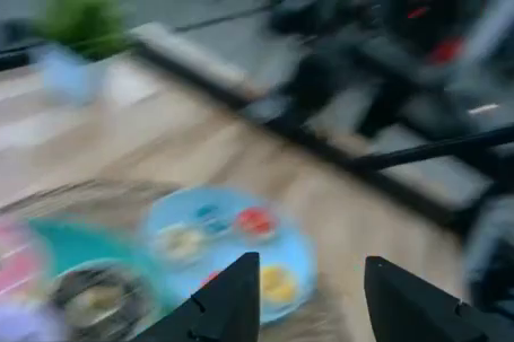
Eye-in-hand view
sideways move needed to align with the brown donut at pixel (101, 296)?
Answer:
left 14.9 centimeters
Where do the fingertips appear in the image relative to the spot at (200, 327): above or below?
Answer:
above
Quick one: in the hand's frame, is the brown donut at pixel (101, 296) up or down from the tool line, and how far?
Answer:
down 10.2 centimeters
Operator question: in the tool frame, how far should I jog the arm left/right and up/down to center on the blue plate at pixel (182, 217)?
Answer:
left 12.3 centimeters / down 9.3 centimeters
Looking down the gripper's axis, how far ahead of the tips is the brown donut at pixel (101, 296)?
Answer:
approximately 13.7 centimeters
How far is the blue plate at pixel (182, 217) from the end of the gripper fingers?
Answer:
approximately 31.6 centimeters
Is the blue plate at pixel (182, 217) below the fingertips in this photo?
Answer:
no
